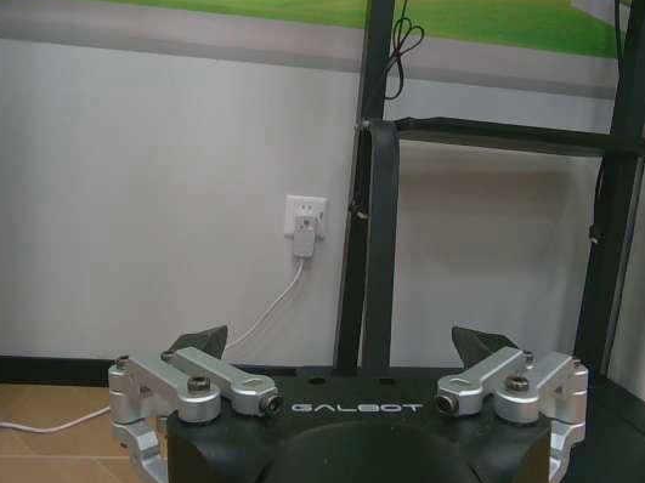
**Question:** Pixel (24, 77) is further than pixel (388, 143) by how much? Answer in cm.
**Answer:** About 15.1 cm

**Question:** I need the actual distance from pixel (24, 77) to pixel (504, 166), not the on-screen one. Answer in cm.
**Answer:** About 97.9 cm

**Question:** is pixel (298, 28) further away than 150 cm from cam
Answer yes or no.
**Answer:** No

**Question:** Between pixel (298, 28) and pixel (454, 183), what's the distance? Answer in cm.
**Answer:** About 45.3 cm

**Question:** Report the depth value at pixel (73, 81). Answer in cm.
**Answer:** About 89.1 cm

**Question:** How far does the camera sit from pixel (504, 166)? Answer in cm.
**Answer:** About 102.0 cm

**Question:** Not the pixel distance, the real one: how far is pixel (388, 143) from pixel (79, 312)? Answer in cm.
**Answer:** About 71.9 cm

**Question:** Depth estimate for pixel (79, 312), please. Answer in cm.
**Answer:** About 98.0 cm

